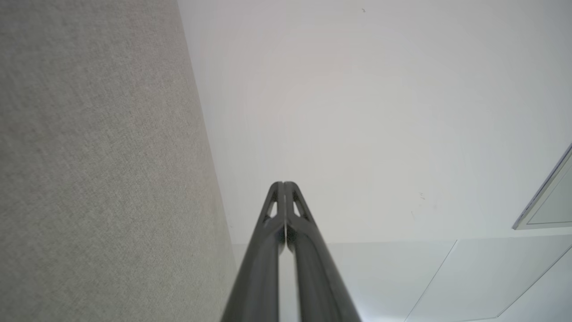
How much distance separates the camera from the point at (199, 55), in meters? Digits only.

0.487

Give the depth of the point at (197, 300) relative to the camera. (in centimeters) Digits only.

32.9

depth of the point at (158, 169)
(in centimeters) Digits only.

23.8

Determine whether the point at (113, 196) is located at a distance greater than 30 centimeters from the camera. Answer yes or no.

No

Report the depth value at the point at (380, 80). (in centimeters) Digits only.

49.4

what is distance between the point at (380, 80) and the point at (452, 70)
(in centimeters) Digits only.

15.6

